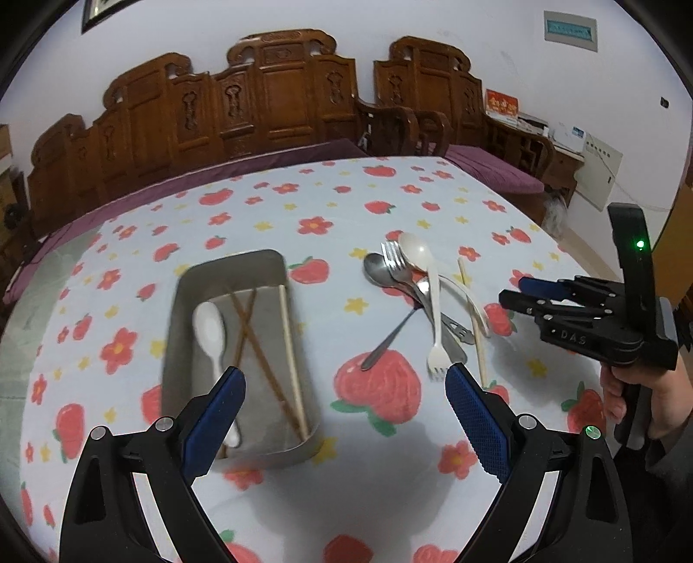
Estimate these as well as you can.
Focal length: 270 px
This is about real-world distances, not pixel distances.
**need distance the point at (386,79) to the point at (522,300)
A rough figure will do.**
1386 millimetres

**What's the range from the camera to the point at (386,79)? A rough figure will do.**
1026 millimetres

**Is distance camera to the point at (176,355) smaller than 100 millimetres? Reply YES or NO.**
NO

**Is the point at (444,259) located more distant from the camera compared to the point at (459,329)? Reply YES or NO.**
YES

**Does the point at (522,300) lie farther from the camera than the point at (285,277)? Reply YES or NO.**
NO

**So how far is the point at (444,259) from the point at (459,329)? A rough figure will do.**
122 millimetres

**How far away from the viewer does the point at (475,370) sit? A rough figure will do.**
236 millimetres

